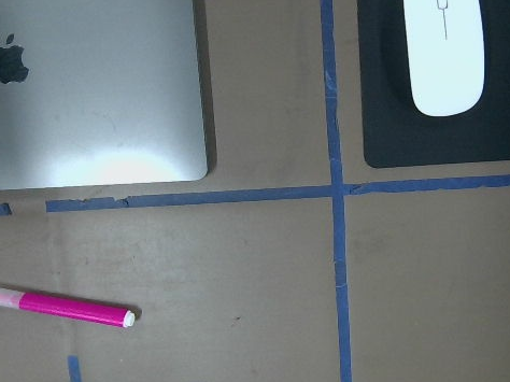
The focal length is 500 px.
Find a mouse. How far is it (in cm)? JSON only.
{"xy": [443, 27], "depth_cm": 37.8}
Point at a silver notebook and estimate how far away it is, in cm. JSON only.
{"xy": [87, 89], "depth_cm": 40.4}
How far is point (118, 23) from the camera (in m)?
0.395
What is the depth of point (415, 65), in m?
0.383
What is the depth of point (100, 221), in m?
0.431
